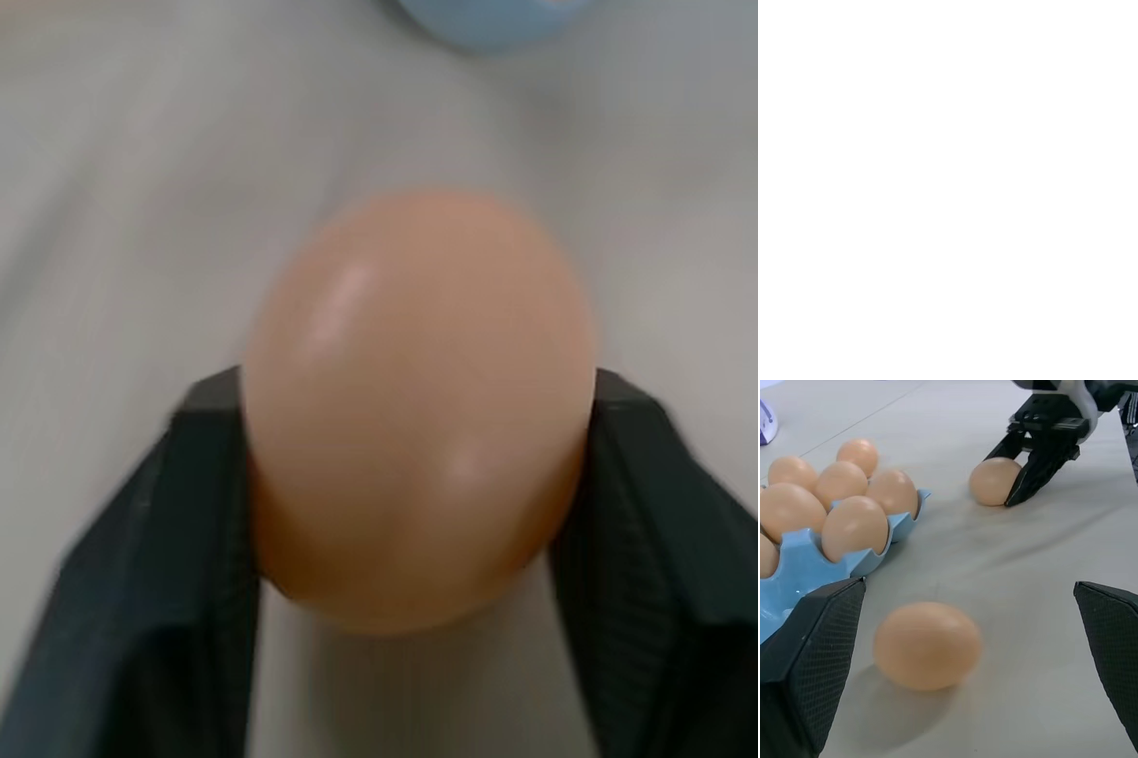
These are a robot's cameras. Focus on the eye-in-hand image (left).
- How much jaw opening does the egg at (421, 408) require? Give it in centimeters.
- around 3.3 centimeters
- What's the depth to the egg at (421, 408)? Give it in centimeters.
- around 6.9 centimeters
